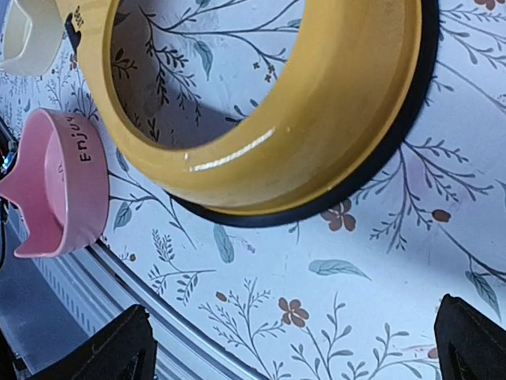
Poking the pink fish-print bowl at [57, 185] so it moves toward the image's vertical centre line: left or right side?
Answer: Left.
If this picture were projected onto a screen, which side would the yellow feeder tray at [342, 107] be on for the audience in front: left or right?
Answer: Right.
